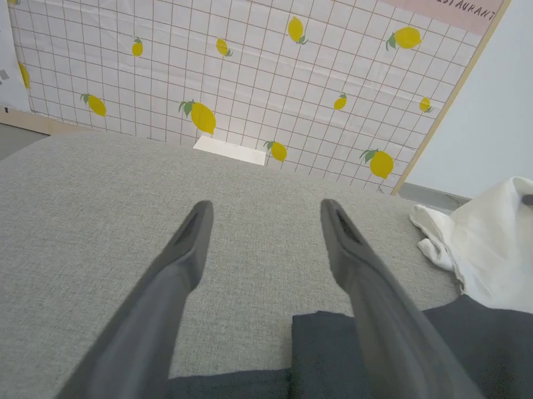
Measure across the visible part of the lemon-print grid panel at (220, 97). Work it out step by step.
Physical size ≈ 132.7 cm
Endpoints: (29, 97), (455, 97)
Size in the image = 455 − 29 = 426 px
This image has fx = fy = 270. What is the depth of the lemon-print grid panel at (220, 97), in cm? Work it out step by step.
Depth = focal length × physical size / size in the image = 270 × 132.7 / 426 = 84.1 cm
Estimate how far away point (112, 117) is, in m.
0.90
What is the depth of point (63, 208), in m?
0.24
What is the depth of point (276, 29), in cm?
71.5
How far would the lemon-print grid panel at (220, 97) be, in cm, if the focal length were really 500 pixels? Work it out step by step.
Depth = focal length × physical size / size in the image = 500 × 132.7 / 426 = 155.8 cm
